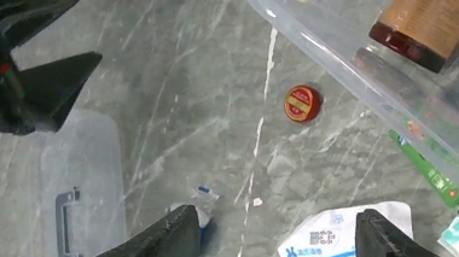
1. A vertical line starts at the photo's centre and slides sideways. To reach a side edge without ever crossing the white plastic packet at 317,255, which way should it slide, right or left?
left
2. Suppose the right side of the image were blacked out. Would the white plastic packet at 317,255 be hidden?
yes
